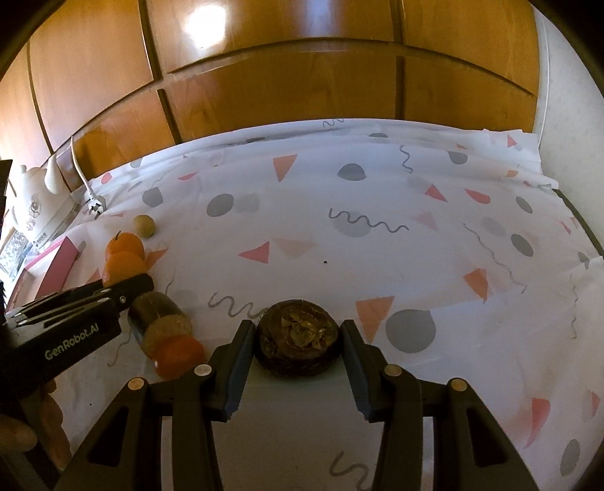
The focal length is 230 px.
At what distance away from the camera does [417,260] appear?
0.150 meters

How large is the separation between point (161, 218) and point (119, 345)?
0.483 ft

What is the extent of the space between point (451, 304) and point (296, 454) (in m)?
0.123

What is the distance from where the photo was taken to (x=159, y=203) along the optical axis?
0.234 m

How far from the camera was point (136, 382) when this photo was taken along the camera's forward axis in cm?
6.2

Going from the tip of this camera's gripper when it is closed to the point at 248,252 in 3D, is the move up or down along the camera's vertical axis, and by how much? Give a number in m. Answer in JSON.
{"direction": "up", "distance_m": 0.045}

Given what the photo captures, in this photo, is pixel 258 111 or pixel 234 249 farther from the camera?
pixel 258 111

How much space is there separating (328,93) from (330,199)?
0.223 m

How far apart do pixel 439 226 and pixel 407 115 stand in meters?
0.265

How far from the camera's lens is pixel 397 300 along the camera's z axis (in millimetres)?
131

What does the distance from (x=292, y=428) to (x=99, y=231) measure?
11.97 inches

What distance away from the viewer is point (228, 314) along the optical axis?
0.140m

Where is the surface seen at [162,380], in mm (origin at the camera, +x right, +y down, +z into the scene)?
(-80, 69, 109)

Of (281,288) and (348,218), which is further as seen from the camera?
(348,218)

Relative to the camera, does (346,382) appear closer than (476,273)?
Yes

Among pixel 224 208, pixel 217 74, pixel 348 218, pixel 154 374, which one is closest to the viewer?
pixel 154 374

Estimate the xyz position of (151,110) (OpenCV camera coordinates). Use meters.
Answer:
(-0.255, -0.268, 0.282)

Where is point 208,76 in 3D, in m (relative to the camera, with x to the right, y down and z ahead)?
(-0.139, -0.296, 0.257)

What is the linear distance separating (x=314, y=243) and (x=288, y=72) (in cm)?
29.0

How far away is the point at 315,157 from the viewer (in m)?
0.221

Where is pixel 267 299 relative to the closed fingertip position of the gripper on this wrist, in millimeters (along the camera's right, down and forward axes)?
(-19, -14, 15)

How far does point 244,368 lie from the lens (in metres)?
0.090

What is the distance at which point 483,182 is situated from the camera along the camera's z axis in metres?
0.207

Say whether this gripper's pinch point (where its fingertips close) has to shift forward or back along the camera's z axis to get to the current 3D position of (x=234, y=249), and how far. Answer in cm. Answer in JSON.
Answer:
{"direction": "forward", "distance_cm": 4.8}

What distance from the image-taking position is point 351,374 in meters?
0.090

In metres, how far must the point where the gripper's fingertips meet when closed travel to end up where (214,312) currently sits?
0.055

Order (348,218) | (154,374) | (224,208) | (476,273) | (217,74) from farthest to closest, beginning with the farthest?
(217,74)
(224,208)
(348,218)
(476,273)
(154,374)
